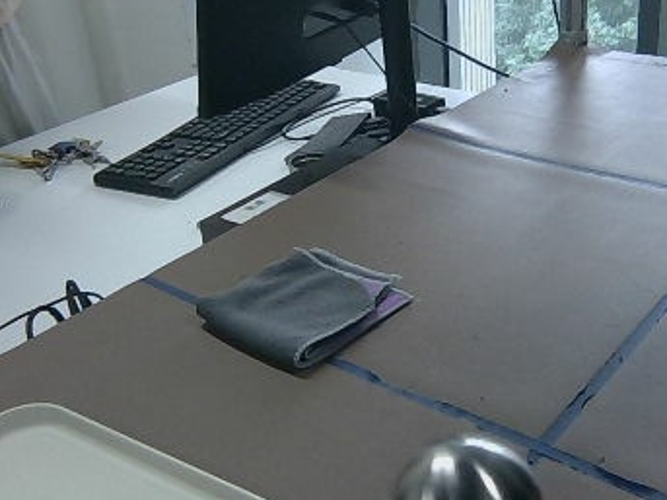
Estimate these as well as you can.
Which sits in front relative to the camera, the spot at (405, 214) or the spot at (609, 94)?
The spot at (405, 214)
Which sits in front relative to the camera, the spot at (384, 119) or the spot at (339, 286)?
The spot at (339, 286)
Which sits in front relative to the camera, the spot at (232, 178) or the spot at (518, 423)?
The spot at (518, 423)
Estimate, in the real 3D scene, the distance from the spot at (405, 214) to the spot at (609, 94). Report lengths in millimeters. Roughly is fine.
416 mm
Based on this photo, what's the distance between the spot at (298, 14) and the spot at (518, 423)? Report lengths in millimeters. Roughly is fine.
693 mm
How far are the spot at (384, 119) and the spot at (232, 178) from each other? Report lengths in millimeters. Roughly is fine.
231 mm
